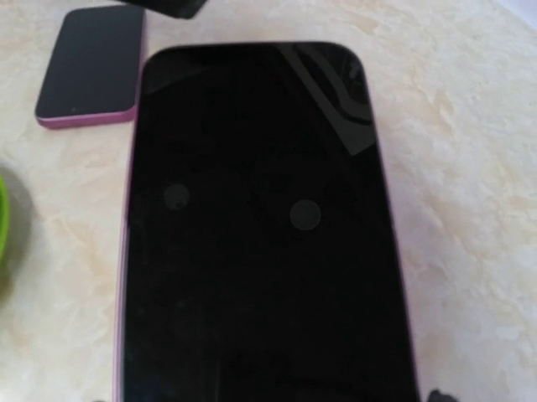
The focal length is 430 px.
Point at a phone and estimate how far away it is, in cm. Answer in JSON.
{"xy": [262, 293], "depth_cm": 9.7}
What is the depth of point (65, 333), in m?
0.190
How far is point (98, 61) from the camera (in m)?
0.292
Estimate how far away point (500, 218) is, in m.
0.248
